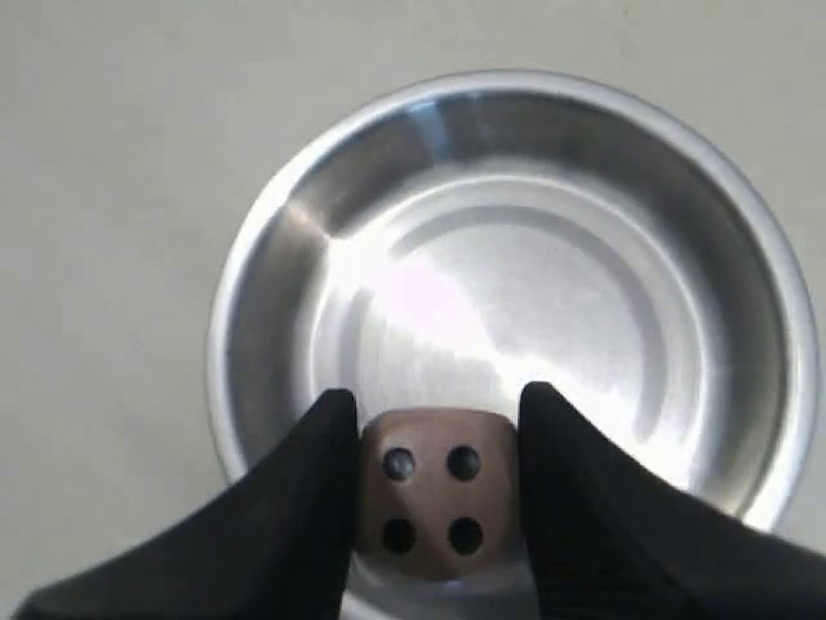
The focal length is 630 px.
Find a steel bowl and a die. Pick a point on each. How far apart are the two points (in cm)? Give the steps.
Steel bowl: pixel (488, 233), depth: about 23.9 cm
Die: pixel (440, 477), depth: about 10.8 cm
Gap in the image plane: about 5.7 cm
Depth gap = 23.9 - 10.8 = 13.1 cm
Straight-line distance = sqrt(gap in the image plane^2 + depth gap^2) = sqrt(5.7^2 + 13.1^2) = 14.3 cm
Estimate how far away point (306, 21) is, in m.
0.277
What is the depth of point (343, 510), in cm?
10.2
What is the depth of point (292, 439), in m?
0.095
